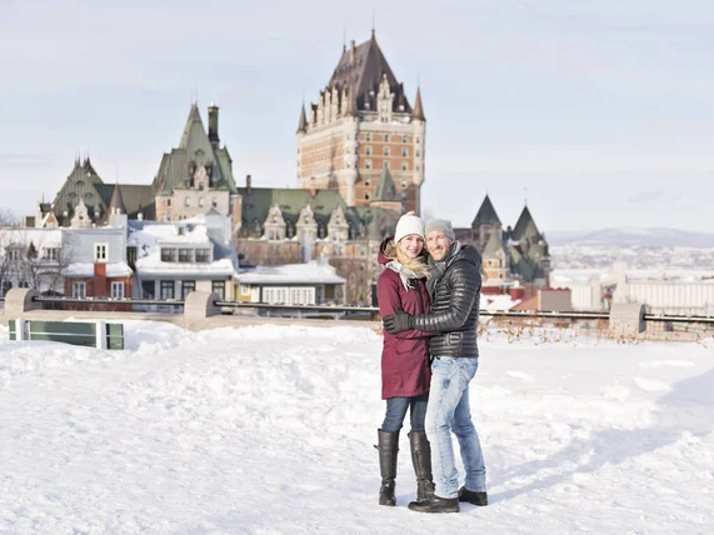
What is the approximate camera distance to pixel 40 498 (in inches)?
251

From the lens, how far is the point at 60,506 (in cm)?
622

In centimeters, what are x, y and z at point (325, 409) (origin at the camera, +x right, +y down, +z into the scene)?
(-29, 133, 954)

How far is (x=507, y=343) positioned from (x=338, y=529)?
7.74 meters

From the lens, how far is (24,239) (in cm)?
6263

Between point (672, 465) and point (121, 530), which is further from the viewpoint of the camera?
point (672, 465)

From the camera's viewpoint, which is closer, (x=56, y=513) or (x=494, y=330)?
(x=56, y=513)

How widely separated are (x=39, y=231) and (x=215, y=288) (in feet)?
39.5

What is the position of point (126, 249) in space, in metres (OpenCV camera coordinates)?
(-15.07, -1.19, 66.37)

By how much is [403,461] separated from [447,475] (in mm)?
1625

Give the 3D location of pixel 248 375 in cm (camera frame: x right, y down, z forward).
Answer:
(-115, 114, 1067)

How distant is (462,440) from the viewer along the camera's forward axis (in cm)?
664

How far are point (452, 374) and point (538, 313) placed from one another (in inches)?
333

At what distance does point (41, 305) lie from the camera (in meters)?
18.6

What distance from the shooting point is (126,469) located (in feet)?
24.0

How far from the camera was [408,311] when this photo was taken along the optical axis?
635cm

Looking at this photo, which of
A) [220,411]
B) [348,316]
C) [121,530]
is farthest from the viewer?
[348,316]

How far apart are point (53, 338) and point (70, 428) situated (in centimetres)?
561

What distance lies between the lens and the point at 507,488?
23.1 ft

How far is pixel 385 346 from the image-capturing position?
649 centimetres

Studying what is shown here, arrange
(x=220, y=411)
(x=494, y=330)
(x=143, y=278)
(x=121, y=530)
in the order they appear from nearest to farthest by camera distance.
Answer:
(x=121, y=530) < (x=220, y=411) < (x=494, y=330) < (x=143, y=278)

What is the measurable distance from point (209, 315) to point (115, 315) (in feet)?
6.10

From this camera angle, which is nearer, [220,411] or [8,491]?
[8,491]
